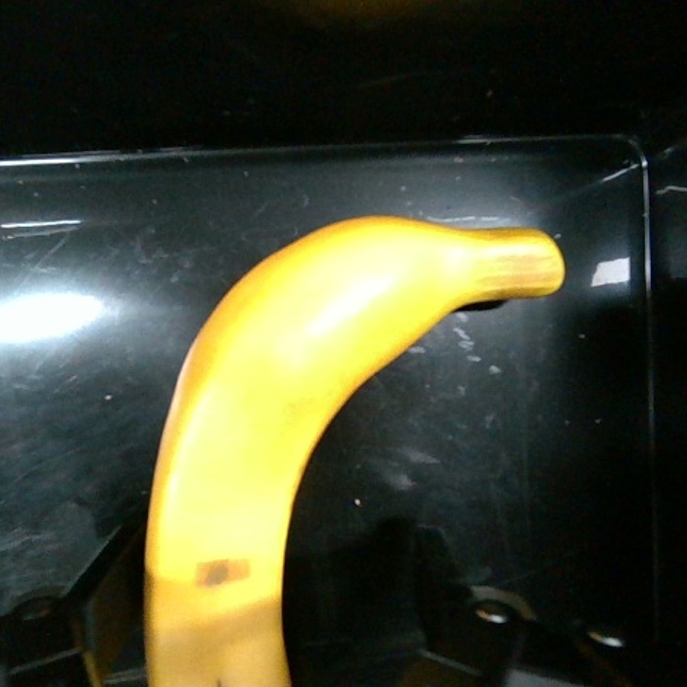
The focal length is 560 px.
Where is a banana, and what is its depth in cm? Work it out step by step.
Pixel: (321, 315)
Edge pixels: (147, 661), (435, 225)
Apparent size = √((435 - 147)² + (661 - 225)²) = 523 px
Real size ≈ 12.0 cm
Depth = focal length · real size / apparent size = 560 · 12.0 / 523 = 12.8 cm
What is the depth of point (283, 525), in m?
0.130
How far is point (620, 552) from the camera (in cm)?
16.4
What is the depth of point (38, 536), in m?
0.158
